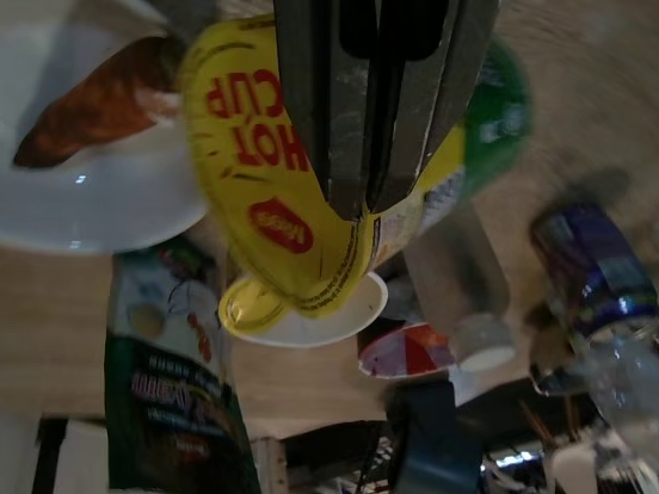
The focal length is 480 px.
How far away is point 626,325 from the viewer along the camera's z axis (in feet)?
1.119

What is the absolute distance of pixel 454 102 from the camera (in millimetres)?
74

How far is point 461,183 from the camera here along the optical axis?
15.1 centimetres

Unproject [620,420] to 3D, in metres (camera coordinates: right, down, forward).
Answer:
(0.253, 0.151, 0.413)

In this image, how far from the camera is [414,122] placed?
0.075 m

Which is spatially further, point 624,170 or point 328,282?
point 624,170

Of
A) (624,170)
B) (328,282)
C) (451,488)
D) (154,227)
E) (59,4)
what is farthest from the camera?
(451,488)

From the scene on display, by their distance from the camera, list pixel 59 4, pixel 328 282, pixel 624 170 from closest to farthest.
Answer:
pixel 328 282 → pixel 59 4 → pixel 624 170

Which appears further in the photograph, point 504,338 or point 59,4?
point 504,338

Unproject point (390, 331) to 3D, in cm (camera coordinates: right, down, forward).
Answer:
(4.9, 6.8, 38.5)

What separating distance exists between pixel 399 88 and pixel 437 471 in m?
0.652

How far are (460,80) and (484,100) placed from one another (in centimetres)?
8.8

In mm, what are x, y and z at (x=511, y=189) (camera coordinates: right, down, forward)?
(137, -44, 365)

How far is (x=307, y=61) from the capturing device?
68mm

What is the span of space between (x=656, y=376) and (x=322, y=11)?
0.466 m

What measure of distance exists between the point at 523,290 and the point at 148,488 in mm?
405

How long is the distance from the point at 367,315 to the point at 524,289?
28.5 cm

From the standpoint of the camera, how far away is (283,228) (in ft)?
0.487

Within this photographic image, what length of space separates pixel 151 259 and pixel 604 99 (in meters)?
0.310

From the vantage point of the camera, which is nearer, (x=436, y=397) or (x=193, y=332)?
(x=193, y=332)

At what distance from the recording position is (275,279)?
155 millimetres

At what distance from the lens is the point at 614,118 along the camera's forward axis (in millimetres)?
323

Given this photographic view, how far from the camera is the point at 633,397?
0.405m
